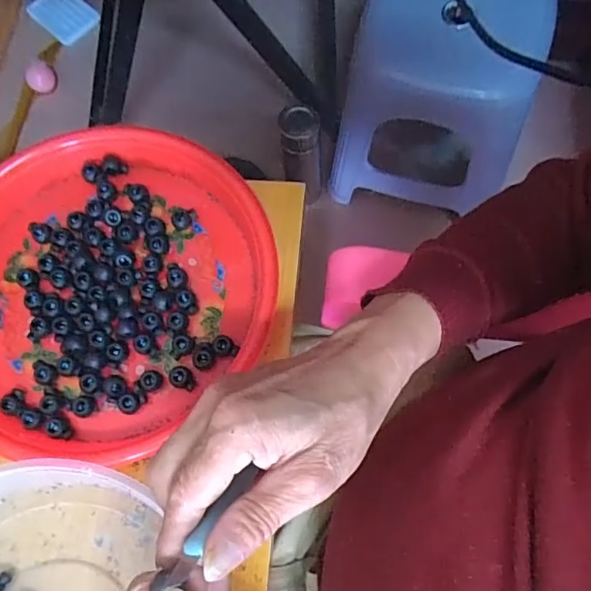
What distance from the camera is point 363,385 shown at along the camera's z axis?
0.845ft

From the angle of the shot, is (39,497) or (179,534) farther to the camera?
(39,497)

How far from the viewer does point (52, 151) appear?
16.83 inches

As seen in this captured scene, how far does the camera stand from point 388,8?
807 mm

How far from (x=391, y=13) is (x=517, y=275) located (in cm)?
60.2

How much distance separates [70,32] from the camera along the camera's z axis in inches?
46.56

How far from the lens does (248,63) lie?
1.11 meters

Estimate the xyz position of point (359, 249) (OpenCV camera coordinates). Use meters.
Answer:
(0.050, -0.032, 0.403)

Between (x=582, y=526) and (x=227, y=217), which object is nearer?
(x=582, y=526)

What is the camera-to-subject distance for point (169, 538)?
233 mm

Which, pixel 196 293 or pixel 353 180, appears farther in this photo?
pixel 353 180

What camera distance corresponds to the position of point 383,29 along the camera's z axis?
33.40 inches

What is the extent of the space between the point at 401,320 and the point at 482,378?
68 millimetres

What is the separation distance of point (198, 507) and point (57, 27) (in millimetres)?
1229

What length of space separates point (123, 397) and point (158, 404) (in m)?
0.03

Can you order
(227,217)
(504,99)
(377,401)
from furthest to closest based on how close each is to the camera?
(504,99)
(227,217)
(377,401)

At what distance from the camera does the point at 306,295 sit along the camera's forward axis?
1.17 metres

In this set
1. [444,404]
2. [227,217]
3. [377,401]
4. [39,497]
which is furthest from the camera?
[227,217]

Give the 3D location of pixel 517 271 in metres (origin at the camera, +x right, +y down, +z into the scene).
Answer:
(0.148, -0.014, 0.347)

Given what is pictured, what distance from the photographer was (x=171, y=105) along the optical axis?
4.151 ft

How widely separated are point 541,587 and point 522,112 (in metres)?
0.72

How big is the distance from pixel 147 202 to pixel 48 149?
8.8 centimetres

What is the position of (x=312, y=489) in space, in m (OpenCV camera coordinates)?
(0.008, 0.091, 0.234)
